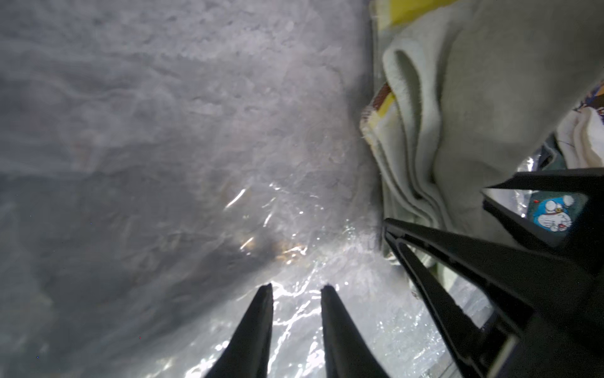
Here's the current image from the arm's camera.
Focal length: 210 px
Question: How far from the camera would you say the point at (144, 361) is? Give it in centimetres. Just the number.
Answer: 8.5

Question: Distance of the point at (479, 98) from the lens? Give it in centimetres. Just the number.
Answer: 10.6

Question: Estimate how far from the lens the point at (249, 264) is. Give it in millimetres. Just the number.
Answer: 103

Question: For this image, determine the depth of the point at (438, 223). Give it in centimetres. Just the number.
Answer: 14.4

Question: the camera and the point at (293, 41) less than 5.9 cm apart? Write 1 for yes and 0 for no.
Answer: 0

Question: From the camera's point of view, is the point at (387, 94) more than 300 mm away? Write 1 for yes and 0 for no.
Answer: 0

